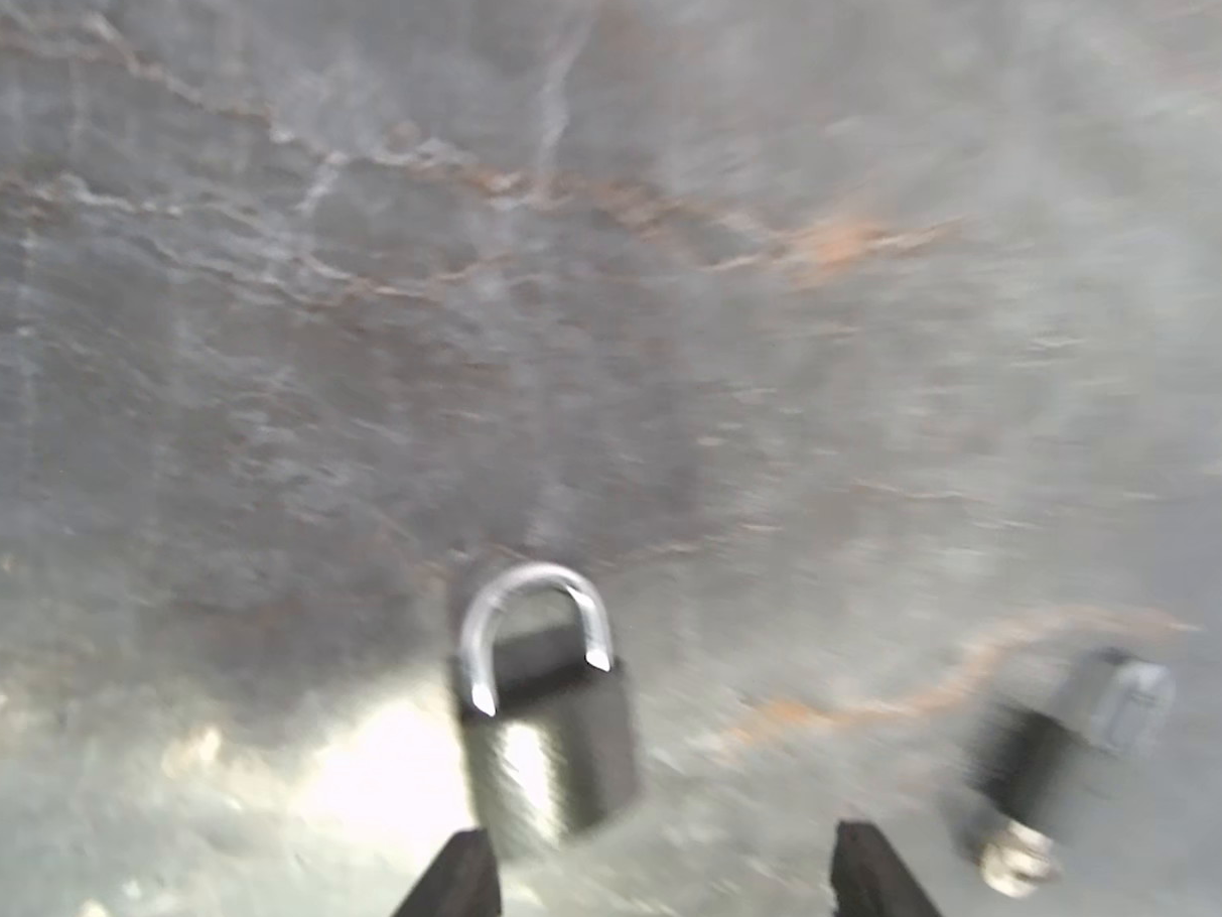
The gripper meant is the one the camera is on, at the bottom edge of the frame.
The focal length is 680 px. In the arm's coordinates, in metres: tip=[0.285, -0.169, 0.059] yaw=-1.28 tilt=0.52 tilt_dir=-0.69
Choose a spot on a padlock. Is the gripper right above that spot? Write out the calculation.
Padlock: at (542, 684)
Spot straight below the gripper: (555, 734)
Offset right in the image ≈ -0.001 m
Offset up in the image ≈ 0.008 m
Image right, in the arm's axes = (cos(yaw), sin(yaw)) = (cos(-1.28), sin(-1.28)) = (0.287, -0.958)
Image up, in the arm's axes = (-sin(yaw), cos(yaw)) = (0.958, 0.287)
Move = offset right × image right + offset up × image up = -0.001 × (0.287, -0.958) + 0.008 × (0.958, 0.287) = (0.007, 0.003) m
New position = tip + move = (0.285, -0.169) + (0.007, 0.003) = (0.292, -0.166) m
Distance to move = √(0.007² + 0.003²) = 0.008 m
Lined up (within 0.02 m)? 0.008 < 0.02, so yes
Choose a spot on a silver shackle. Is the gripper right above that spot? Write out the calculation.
Silver shackle: at (535, 575)
Spot straight below the gripper: (555, 734)
Offset right in the image ≈ -0.001 m
Offset up in the image ≈ 0.027 m
Image right, in the arm's axes = (cos(yaw), sin(yaw)) = (cos(-1.28), sin(-1.28)) = (0.287, -0.958)
Image up, in the arm's axes = (-sin(yaw), cos(yaw)) = (0.958, 0.287)
Move = offset right × image right + offset up × image up = -0.001 × (0.287, -0.958) + 0.027 × (0.958, 0.287) = (0.026, 0.009) m
New position = tip + move = (0.285, -0.169) + (0.026, 0.009) = (0.311, -0.160) m
Distance to move = √(0.026² + 0.009²) = 0.028 m
Lined up (within 0.02 m)? 0.028 ≥ 0.02, so no
